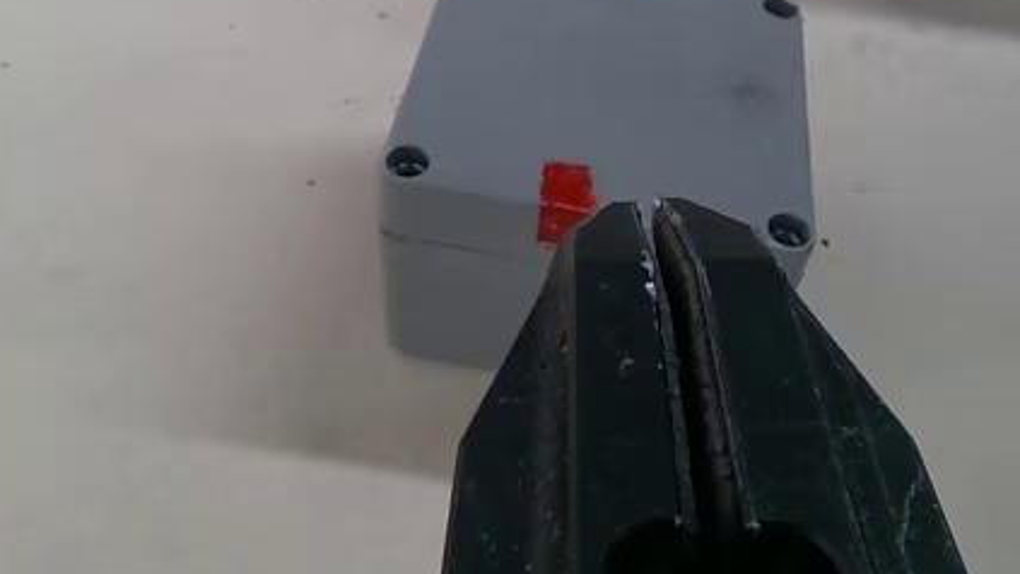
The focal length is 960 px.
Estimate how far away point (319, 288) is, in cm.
20.6
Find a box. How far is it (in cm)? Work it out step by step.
Pixel: (575, 85)
Opposite edges: (384, 160), (805, 145)
Size in pixels = √((805 - 384)² + (160 - 145)²) = 421 px
Physical size ≈ 7.8 cm
Distance = focal length × physical size / size in pixels = 960 × 7.8 / 421 = 17.8 cm
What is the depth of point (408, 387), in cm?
19.3
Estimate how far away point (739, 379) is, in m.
0.067
